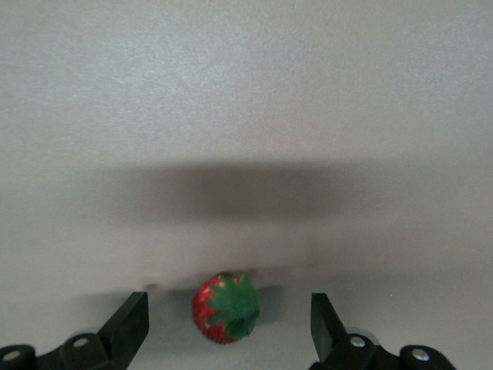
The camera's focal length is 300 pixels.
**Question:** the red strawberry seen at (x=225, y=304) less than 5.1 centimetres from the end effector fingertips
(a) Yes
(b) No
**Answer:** (a)

